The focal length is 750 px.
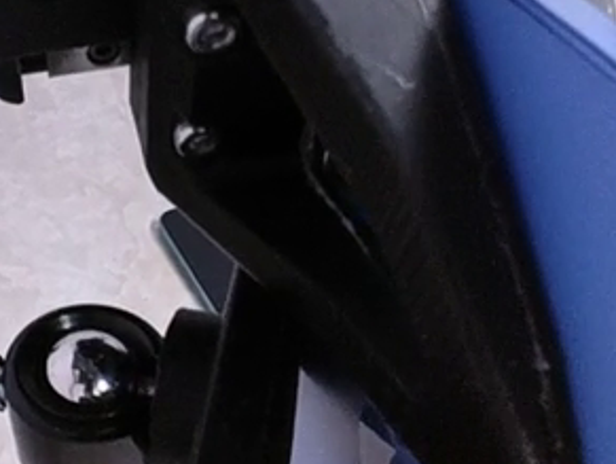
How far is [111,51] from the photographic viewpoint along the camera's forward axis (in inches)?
4.20

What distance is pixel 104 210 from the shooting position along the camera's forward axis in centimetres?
45.1

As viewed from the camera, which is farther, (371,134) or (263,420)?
(263,420)

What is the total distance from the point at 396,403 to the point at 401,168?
2.7 centimetres

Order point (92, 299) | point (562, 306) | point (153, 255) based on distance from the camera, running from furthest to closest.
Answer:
point (153, 255), point (92, 299), point (562, 306)

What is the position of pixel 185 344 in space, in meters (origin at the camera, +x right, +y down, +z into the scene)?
(-0.018, 0.017, 0.108)

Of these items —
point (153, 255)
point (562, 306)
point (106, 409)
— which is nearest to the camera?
point (562, 306)

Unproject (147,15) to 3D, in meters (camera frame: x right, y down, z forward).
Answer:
(-0.020, -0.027, 0.091)

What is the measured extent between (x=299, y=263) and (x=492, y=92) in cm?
3.5

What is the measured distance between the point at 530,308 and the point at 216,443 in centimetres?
4.0

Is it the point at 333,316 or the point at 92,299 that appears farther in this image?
the point at 92,299

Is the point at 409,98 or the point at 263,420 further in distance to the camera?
the point at 263,420

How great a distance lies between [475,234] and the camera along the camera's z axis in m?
0.064

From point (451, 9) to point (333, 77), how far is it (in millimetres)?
14

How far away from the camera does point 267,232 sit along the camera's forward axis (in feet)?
0.310

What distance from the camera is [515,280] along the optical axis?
6.4 centimetres

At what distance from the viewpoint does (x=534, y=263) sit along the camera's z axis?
0.064 metres

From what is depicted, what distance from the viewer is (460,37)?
67 millimetres

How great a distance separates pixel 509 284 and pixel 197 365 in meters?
0.055

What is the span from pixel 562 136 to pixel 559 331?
17mm

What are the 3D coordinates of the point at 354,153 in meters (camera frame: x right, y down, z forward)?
(0.004, -0.007, 0.067)

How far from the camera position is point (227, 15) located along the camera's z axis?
8.1 cm

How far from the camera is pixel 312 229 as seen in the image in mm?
95
